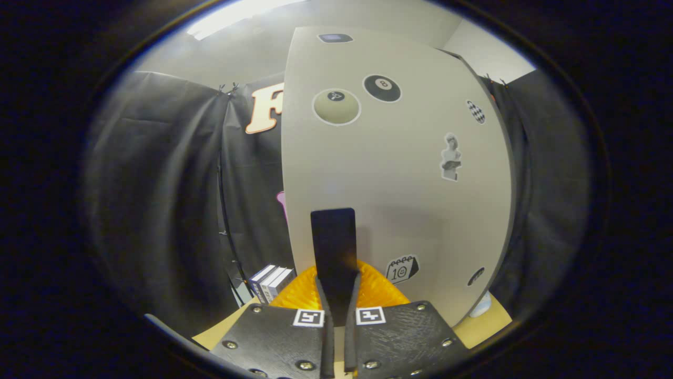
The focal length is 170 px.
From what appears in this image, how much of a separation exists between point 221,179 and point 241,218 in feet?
0.802

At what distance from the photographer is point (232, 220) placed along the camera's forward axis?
72.2 centimetres

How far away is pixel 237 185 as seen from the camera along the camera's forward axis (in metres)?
0.693

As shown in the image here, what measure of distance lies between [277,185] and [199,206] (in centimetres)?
41.5

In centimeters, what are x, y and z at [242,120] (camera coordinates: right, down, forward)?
(-46.7, -41.6, 64.8)

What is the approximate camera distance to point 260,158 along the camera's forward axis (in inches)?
25.74

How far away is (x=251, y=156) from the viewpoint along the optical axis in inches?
26.04

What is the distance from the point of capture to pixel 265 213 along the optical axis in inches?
26.89

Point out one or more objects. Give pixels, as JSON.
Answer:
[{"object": "dark flat handle", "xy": [333, 237]}, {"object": "tan table", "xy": [486, 323]}, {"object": "off-white cabinet door", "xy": [400, 173]}]

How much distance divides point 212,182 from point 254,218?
0.301 metres

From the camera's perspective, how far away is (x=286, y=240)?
26.74 inches

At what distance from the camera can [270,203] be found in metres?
0.671

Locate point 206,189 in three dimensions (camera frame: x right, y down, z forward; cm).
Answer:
(-63.1, -3.6, 63.0)

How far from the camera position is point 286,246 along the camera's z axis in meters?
0.683

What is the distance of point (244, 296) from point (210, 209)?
0.511 m
